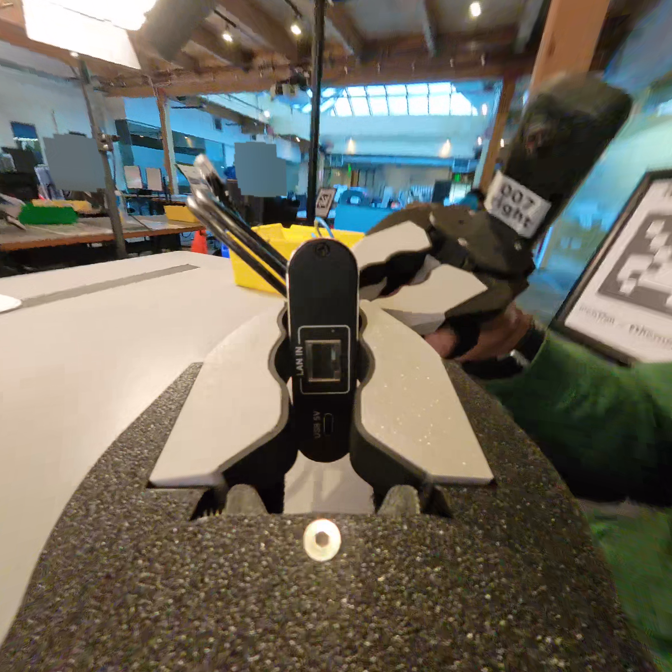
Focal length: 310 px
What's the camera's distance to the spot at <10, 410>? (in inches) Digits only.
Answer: 9.6
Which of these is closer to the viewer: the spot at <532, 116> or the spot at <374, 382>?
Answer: spot at <374, 382>
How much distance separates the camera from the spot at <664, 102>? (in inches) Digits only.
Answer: 129.0
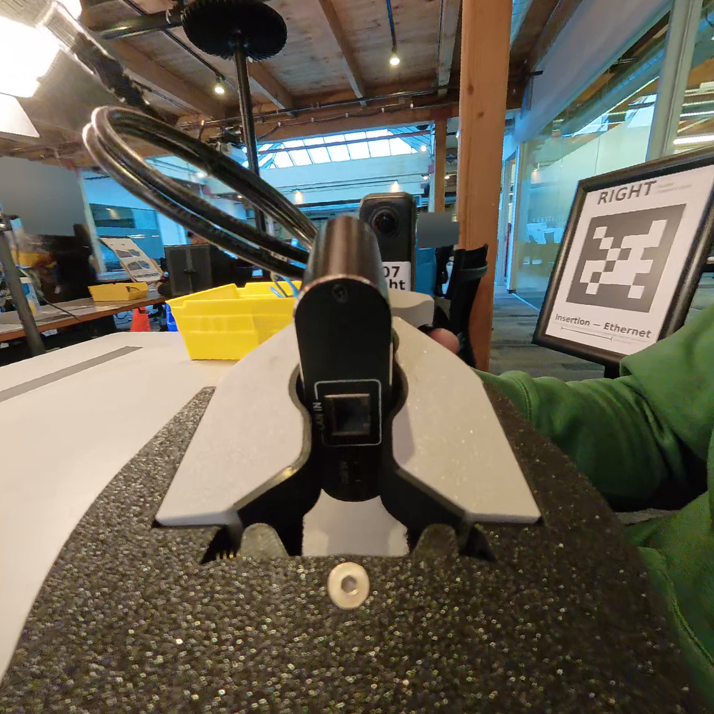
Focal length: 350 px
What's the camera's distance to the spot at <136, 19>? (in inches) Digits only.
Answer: 118.0
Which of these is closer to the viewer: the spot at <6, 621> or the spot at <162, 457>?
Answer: spot at <162, 457>
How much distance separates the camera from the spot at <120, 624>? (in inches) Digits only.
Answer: 1.8
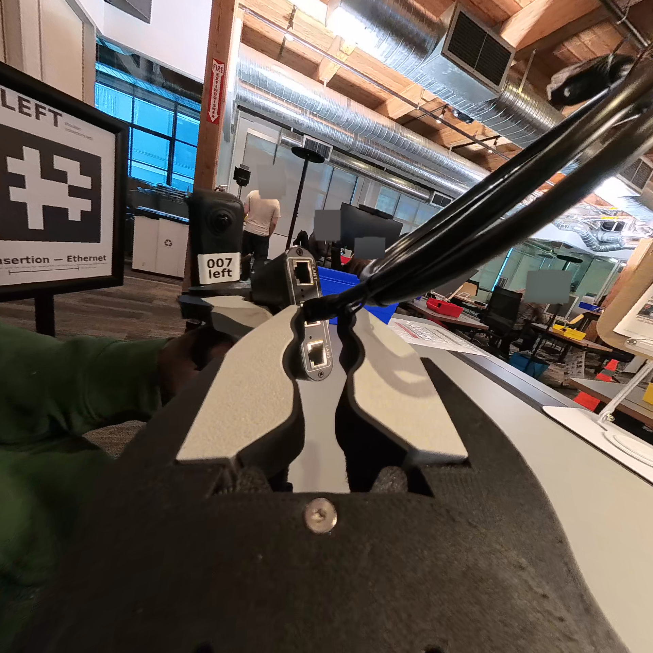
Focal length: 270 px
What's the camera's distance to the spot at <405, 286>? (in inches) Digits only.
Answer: 3.5
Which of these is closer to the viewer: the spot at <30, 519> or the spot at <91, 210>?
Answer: spot at <30, 519>
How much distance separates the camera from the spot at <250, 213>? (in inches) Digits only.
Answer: 119.5
